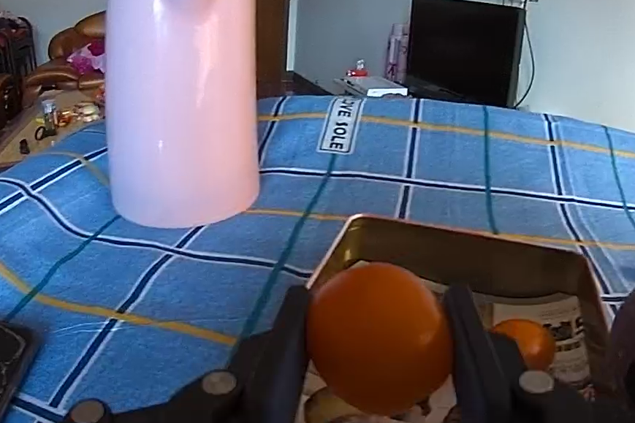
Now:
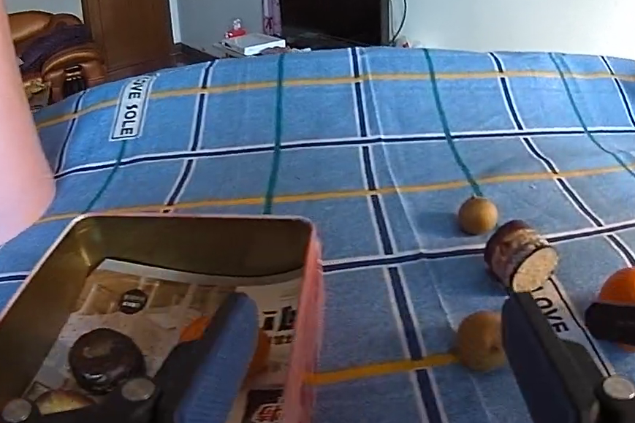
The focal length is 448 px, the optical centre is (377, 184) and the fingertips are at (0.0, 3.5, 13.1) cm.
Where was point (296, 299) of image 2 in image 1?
[567, 317]
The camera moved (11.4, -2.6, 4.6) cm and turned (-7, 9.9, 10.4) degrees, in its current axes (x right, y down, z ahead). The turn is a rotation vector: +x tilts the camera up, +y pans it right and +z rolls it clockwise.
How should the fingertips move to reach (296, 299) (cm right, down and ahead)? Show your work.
Match in image 1: (567, 317)
Lens distortion: too large to triangulate
Estimated depth ~ 22.5 cm
Right of the camera ~ -4.2 cm
Down from the camera ~ 5.9 cm
From the fingertips = (right, down, depth) - fingertips = (-4.2, 5.9, 22.5) - (0.0, 3.5, 13.1) = (-4.2, 2.4, 9.4) cm
Between the fingers? no
